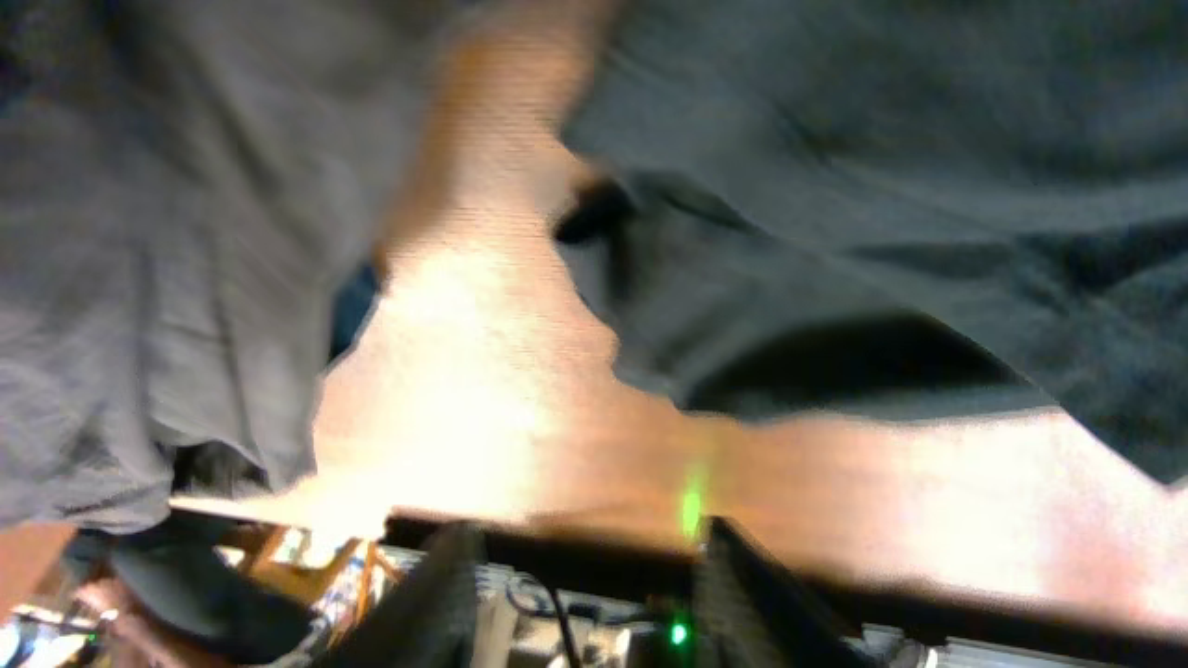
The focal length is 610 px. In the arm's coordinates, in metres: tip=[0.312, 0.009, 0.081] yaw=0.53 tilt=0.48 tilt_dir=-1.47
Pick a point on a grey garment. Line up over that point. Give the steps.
Grey garment: at (914, 158)
Spot straight below the gripper: (658, 248)
Gap right in the picture: about 0.042 m
Gap up in the picture: about 0.034 m
Picture right, in the arm's axes = (cos(yaw), sin(yaw)) = (cos(0.53), sin(0.53)) = (0.863, 0.506)
Picture up, in the arm's axes = (-sin(yaw), cos(yaw)) = (-0.506, 0.863)
Move = gap right * picture right + gap up * picture up = 0.042 * (0.863, 0.506) + 0.034 * (-0.506, 0.863) = (0.019, 0.051) m
Target = tip + move = (0.312, 0.009) + (0.019, 0.051) = (0.331, 0.060) m
Length of the move = sqrt(0.019^2 + 0.051^2) = 0.054 m
Lined up before the move (within 0.02 m)? 0.054 >= 0.02, so no
